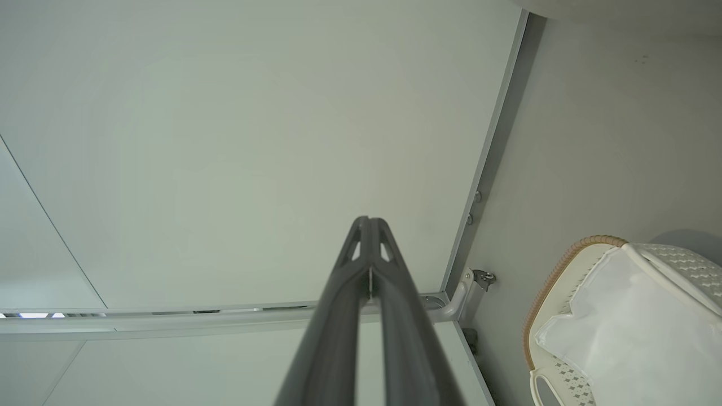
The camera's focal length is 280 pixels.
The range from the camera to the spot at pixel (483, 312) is 87.7 centimetres.
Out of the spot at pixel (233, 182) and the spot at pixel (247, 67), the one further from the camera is the spot at pixel (233, 182).
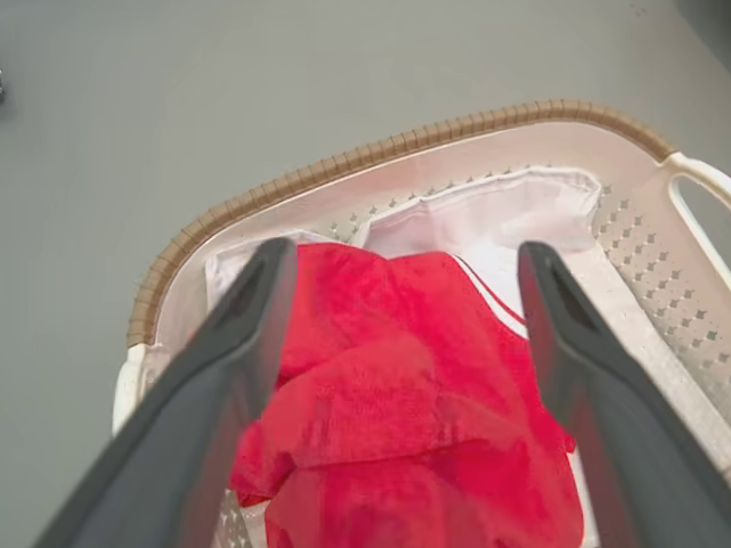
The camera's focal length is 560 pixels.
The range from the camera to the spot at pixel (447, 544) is 20.8 centimetres.
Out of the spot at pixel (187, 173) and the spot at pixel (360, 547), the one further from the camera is the spot at pixel (187, 173).
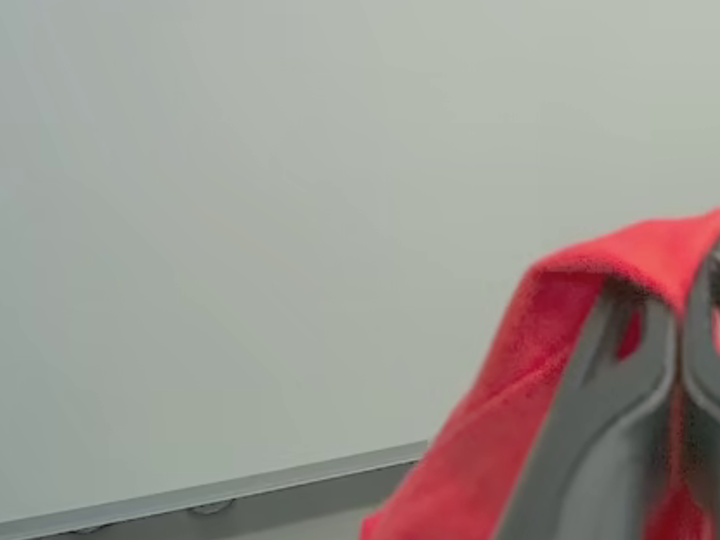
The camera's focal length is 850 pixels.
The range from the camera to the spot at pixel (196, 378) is 70.8 centimetres.
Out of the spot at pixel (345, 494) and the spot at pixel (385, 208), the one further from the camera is the spot at pixel (345, 494).
